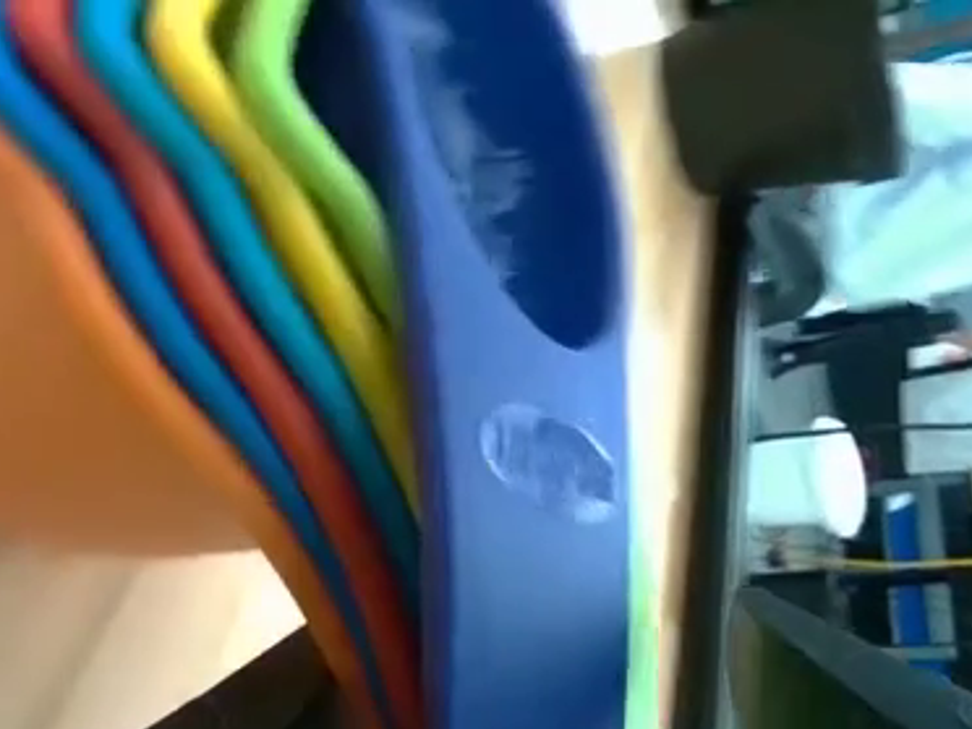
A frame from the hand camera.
The photo places the stacked handles at (440, 654) at a depth of 6.6 centimetres.
Laterally, the stacked handles at (440, 654) lie away from the gripper tips by 1.4 centimetres left.
